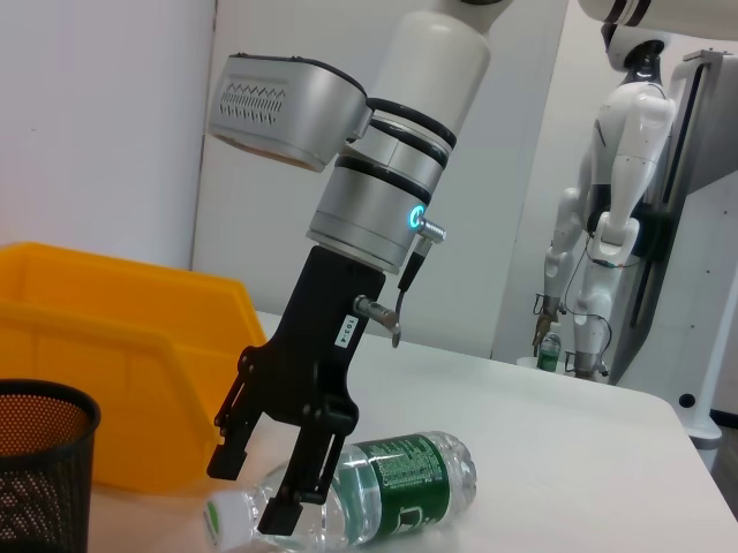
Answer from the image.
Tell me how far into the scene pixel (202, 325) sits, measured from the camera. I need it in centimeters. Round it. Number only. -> 56
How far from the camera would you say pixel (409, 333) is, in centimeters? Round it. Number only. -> 87
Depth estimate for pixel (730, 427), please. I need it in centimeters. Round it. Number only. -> 277
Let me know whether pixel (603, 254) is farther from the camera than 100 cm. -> Yes
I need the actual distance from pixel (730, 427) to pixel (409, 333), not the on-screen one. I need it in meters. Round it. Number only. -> 2.40
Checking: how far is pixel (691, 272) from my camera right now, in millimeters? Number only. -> 1932
